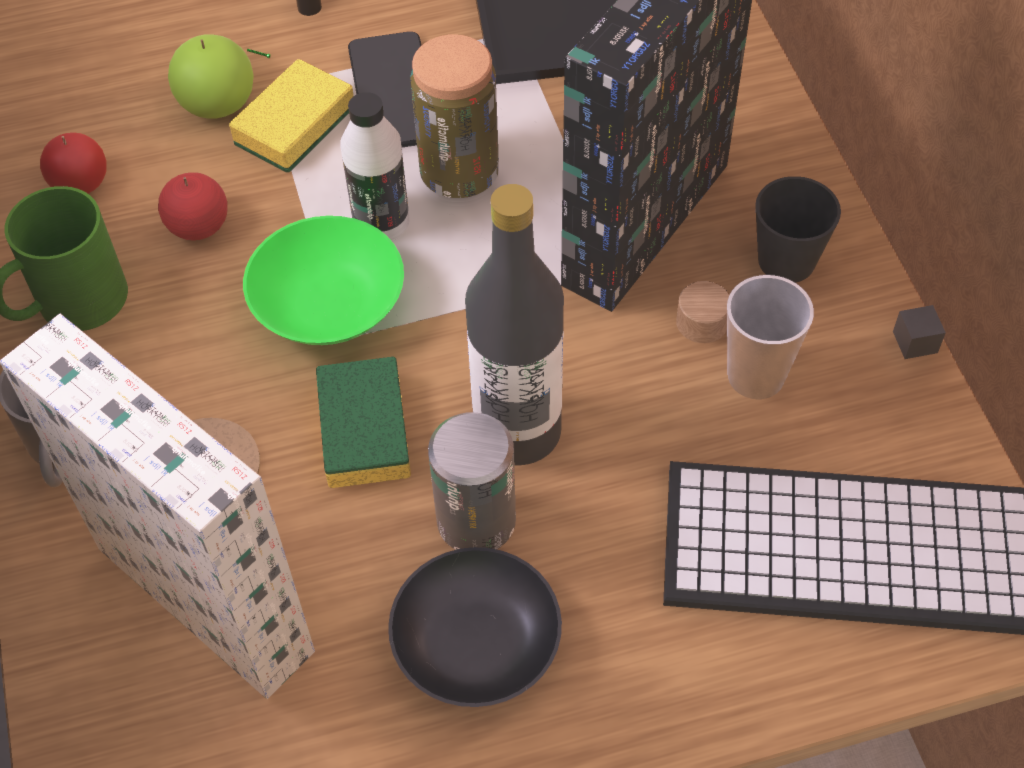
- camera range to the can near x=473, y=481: 1.13 m
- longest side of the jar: 0.16 m
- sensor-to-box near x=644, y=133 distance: 1.21 m
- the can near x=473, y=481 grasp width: 0.06 m
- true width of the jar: 0.08 m
